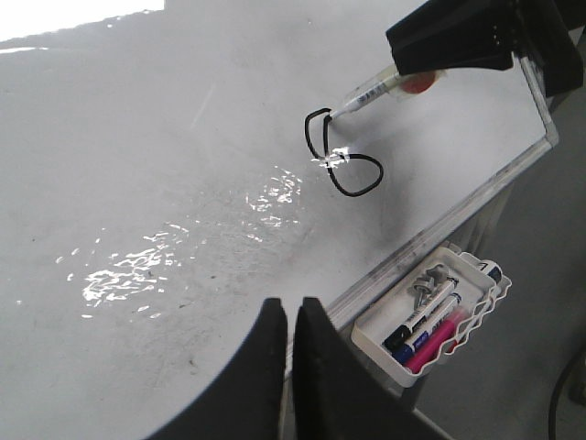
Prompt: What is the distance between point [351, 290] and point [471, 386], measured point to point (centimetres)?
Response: 107.5 cm

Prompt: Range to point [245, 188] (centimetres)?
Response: 30.9 cm

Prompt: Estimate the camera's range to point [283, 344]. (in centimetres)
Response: 9.1 cm

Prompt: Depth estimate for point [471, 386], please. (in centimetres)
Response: 123.1 cm

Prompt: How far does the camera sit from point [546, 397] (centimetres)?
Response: 134.2 cm

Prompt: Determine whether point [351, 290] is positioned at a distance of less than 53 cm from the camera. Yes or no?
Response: Yes

